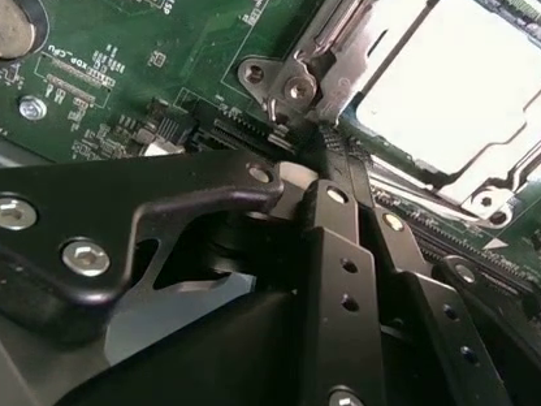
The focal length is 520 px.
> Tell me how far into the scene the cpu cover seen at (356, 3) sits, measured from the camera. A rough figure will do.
13cm
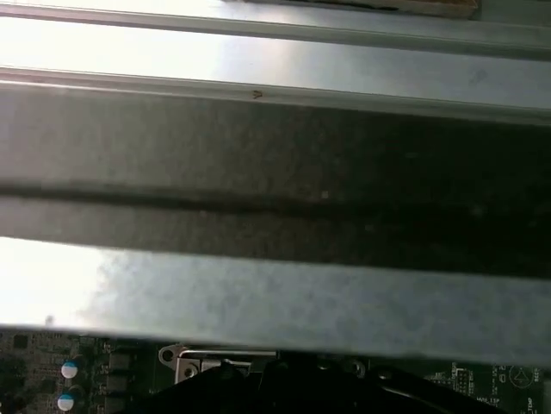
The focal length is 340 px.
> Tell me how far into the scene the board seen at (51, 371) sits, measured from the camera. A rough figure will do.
17cm
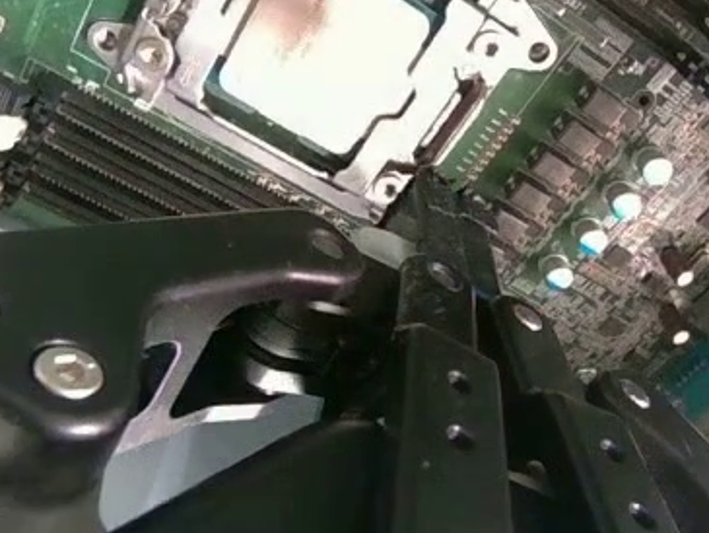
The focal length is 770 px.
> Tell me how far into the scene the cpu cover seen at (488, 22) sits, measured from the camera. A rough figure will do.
19cm
